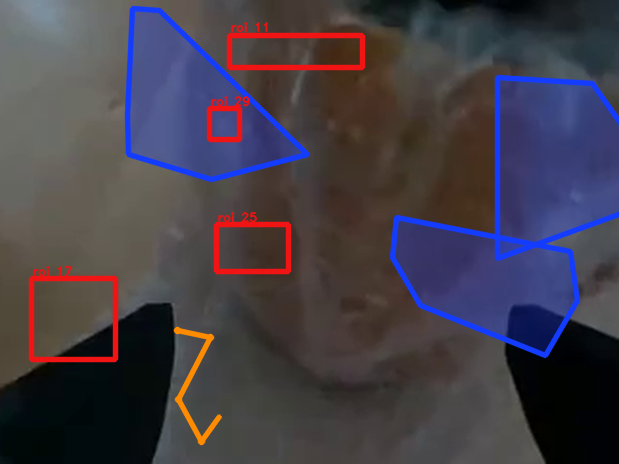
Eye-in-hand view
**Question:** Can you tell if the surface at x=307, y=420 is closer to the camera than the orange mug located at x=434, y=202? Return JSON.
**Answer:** {"value": false}

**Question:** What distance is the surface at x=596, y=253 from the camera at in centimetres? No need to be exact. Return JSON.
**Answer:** {"value_cm": 13}

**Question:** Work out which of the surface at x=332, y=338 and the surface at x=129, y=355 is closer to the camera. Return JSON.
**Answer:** {"value": "surface at x=129, y=355"}

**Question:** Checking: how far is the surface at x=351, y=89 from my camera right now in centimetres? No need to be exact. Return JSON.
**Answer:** {"value_cm": 12}

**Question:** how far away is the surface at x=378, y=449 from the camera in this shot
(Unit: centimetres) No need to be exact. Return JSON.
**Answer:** {"value_cm": 17}

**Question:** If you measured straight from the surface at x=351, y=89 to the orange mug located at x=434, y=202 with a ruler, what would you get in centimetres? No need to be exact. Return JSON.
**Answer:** {"value_cm": 3}

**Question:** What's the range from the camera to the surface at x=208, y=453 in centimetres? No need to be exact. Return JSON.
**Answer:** {"value_cm": 16}

